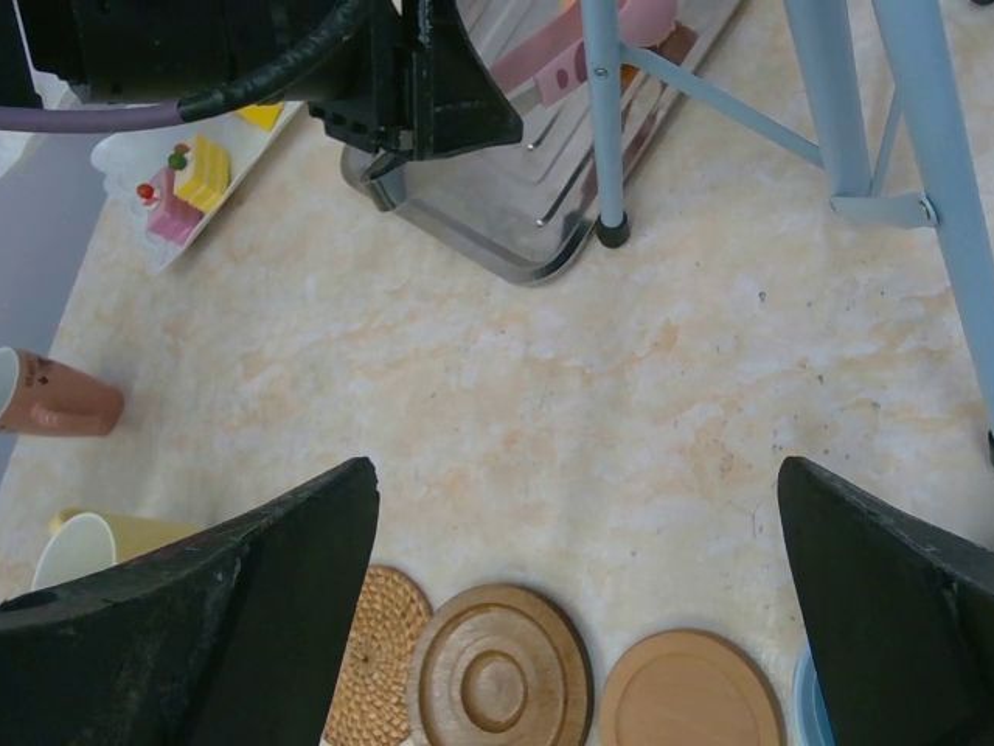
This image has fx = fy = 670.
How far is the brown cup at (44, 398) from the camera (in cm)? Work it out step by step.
True span ~ 6.1 cm
Edges: (42, 433), (48, 359)
Apparent span = sqrt((48 - 42)**2 + (433 - 359)**2) = 74 px
Depth = focal length * true span / apparent span = 670 * 6.1 / 74 = 55.2 cm
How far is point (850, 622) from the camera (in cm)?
10.9
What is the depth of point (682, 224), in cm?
39.9
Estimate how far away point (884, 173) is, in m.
0.339
